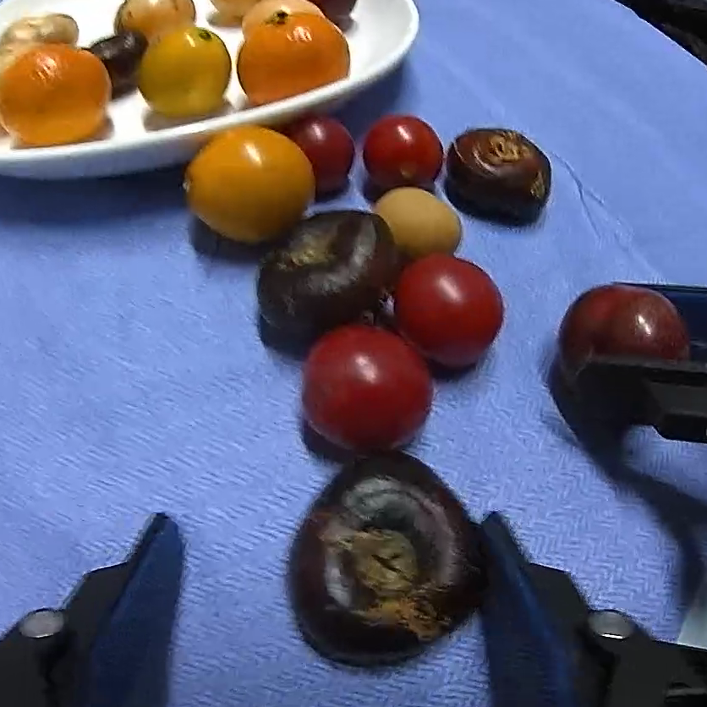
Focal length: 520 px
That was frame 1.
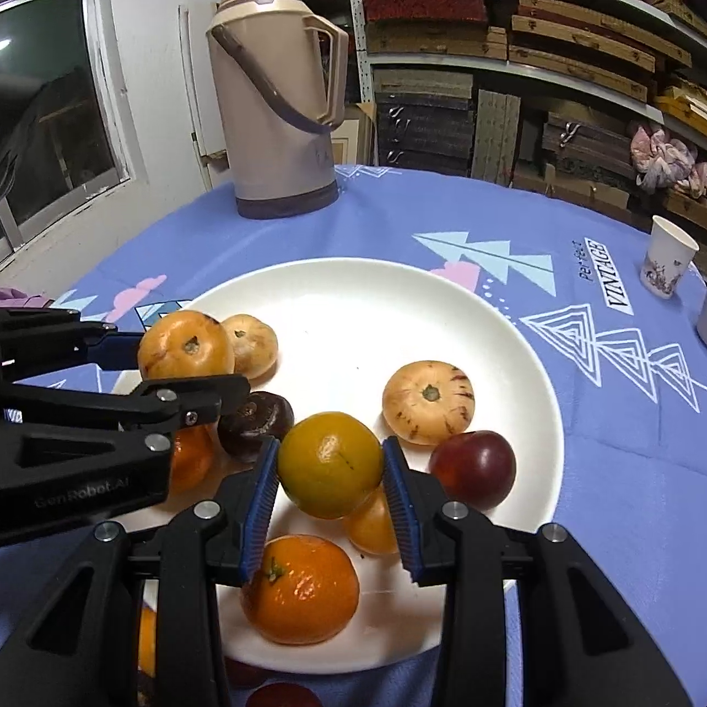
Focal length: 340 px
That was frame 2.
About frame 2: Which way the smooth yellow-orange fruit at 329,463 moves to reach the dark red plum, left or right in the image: right.
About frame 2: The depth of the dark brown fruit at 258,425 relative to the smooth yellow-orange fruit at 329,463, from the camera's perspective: farther.
